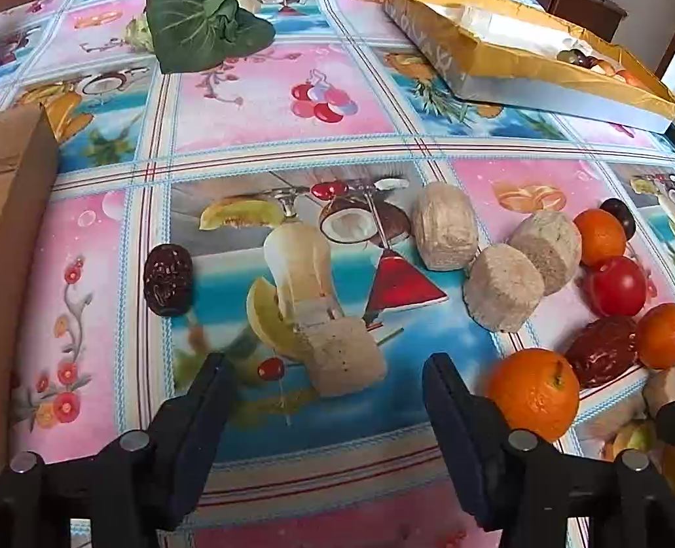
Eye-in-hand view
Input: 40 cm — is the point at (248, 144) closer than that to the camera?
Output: yes
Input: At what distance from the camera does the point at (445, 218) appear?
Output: about 15.5 cm
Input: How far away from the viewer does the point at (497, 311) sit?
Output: about 14.7 cm
